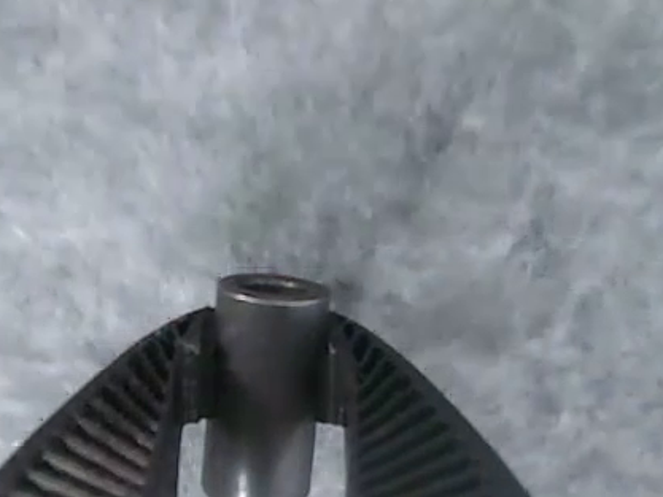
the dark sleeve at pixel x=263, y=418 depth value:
4.5 inches.
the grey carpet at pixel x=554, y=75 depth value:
4.9 inches.
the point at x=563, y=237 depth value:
5.2 inches.
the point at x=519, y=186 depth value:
5.1 inches.
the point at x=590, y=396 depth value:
5.6 inches.
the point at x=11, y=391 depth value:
5.4 inches.
